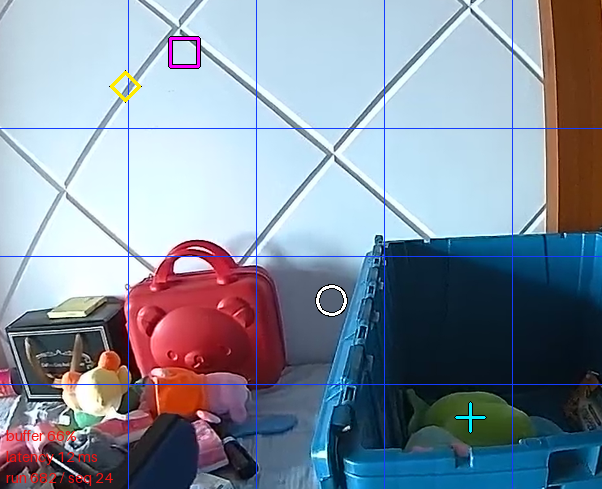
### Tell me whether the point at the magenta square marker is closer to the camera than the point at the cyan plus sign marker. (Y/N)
N

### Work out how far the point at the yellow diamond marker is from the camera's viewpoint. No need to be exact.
Roughly 38 inches

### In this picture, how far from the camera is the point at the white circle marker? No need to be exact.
Roughly 41 inches

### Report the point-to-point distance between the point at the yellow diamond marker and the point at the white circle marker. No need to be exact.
Roughly 25 inches

